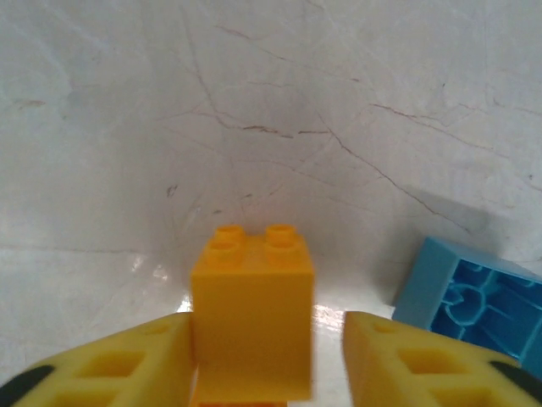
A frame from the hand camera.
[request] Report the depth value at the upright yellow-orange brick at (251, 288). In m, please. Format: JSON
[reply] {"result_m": 0.082}
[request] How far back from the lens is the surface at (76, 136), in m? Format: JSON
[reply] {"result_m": 0.107}
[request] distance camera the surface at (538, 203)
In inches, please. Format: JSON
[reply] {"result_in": 4.4}
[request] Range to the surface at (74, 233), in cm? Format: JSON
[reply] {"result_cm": 11.3}
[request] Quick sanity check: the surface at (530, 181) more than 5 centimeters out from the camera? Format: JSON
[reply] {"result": true}
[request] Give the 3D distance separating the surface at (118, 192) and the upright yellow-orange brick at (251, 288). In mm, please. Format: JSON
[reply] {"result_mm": 59}
